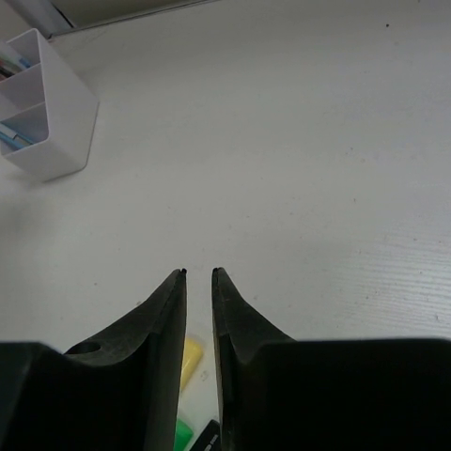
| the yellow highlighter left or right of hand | left |
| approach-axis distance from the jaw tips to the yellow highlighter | 0.049 meters |
